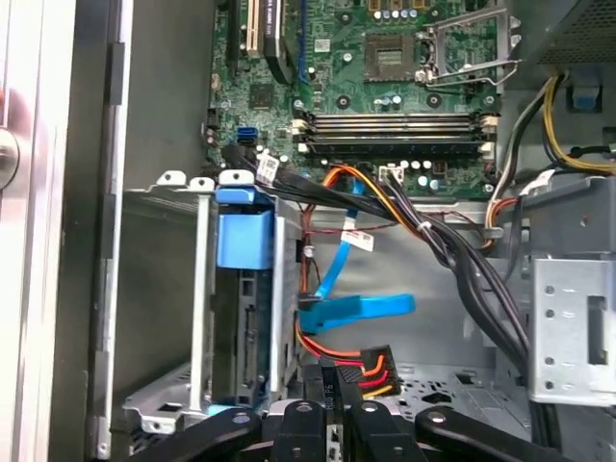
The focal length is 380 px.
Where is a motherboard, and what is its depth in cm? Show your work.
Location: (320, 87)
Opposite edges: (212, 87), (499, 100)
Span in the image = √((499 − 212)² + (100 − 87)²) = 287 px
Actual span ≈ 24.2 cm
Distance = focal length × actual span ÷ span in the image = 380 × 24.2 ÷ 287 = 32.0 cm
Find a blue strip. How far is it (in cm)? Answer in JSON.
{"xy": [328, 315], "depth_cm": 23.0}
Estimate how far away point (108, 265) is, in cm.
18.5
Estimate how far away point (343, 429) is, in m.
0.119
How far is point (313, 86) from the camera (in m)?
0.330
